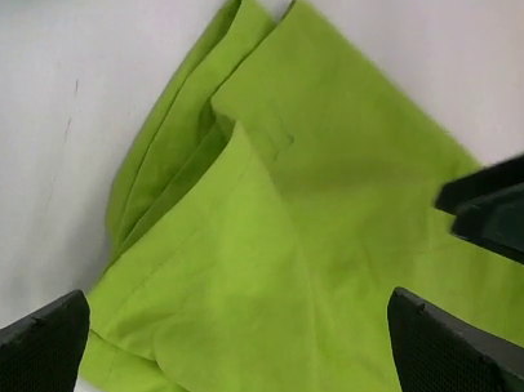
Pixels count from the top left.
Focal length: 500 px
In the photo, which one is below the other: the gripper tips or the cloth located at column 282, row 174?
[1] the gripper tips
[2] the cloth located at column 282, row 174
1
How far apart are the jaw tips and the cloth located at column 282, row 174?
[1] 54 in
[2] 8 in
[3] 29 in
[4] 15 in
2
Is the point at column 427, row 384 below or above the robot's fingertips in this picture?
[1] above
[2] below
2
